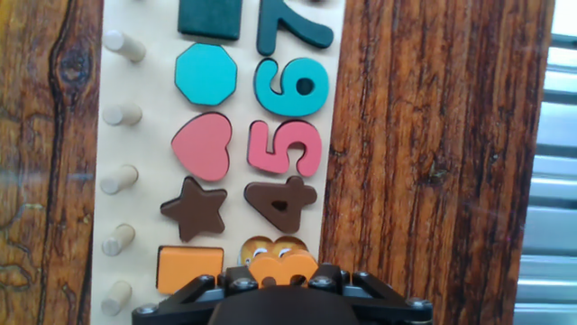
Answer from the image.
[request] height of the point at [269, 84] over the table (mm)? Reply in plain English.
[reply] Measured up from the table, the point at [269, 84] is at 17 mm.
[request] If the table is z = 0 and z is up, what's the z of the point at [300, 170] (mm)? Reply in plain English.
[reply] The point at [300, 170] is 15 mm above the table.
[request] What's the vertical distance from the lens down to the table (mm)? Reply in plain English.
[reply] The lens's height over the table is 270 mm.
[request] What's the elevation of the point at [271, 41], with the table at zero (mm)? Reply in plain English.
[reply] Measured up from the table, the point at [271, 41] is at 17 mm.
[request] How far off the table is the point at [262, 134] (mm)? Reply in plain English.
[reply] Measured up from the table, the point at [262, 134] is at 15 mm.
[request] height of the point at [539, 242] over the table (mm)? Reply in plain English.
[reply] The point at [539, 242] is 0 mm above the table.
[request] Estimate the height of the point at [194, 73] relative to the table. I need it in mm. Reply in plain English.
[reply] The point at [194, 73] is 17 mm above the table.
